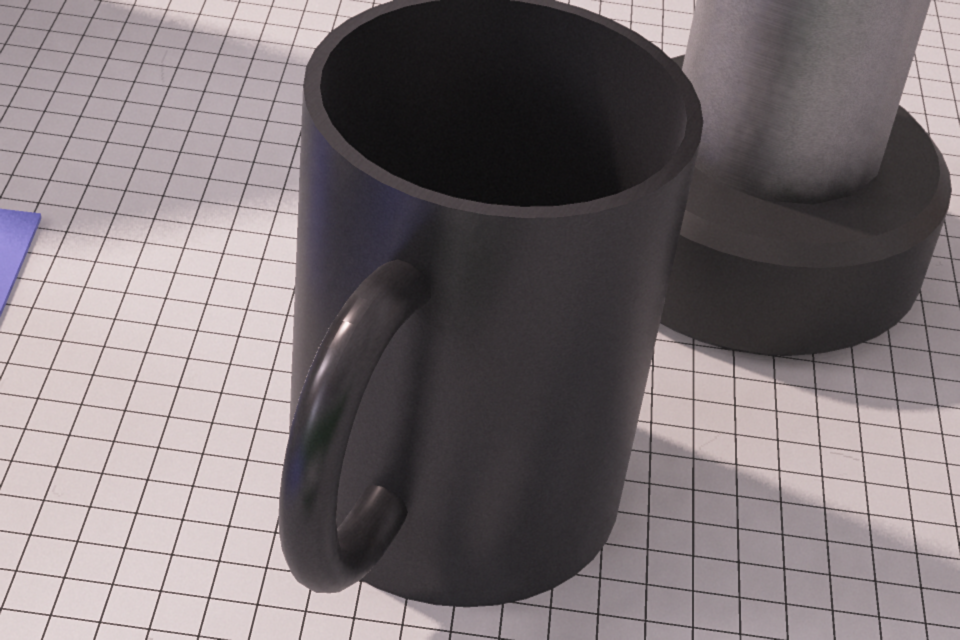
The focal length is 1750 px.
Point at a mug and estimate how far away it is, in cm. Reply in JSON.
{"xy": [477, 292], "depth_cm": 29.9}
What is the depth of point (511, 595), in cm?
35.4
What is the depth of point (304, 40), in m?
0.507
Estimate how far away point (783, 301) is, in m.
0.405
